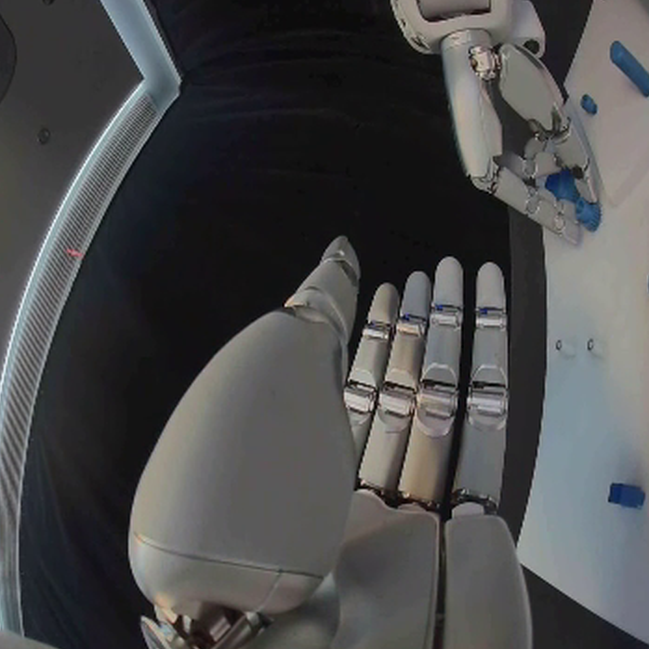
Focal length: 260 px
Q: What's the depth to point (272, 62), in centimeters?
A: ~91.0 cm
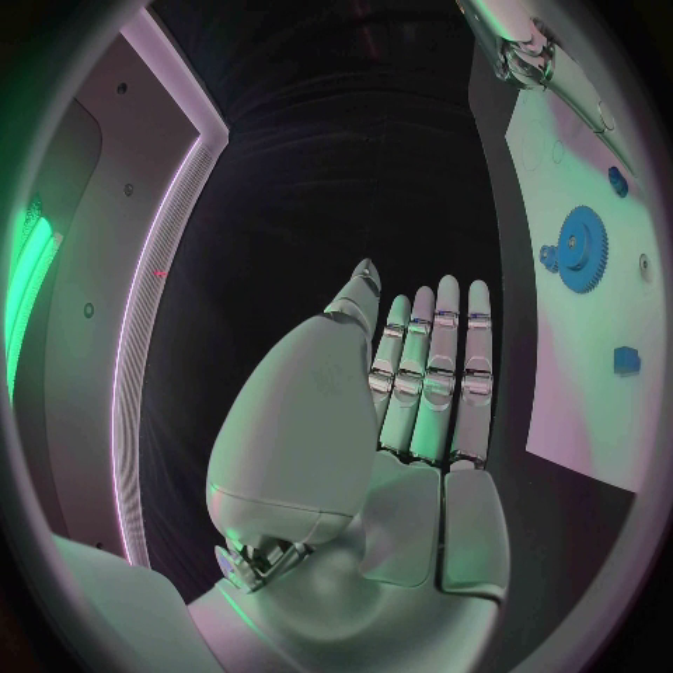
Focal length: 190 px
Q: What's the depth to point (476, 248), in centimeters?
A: ~49.9 cm
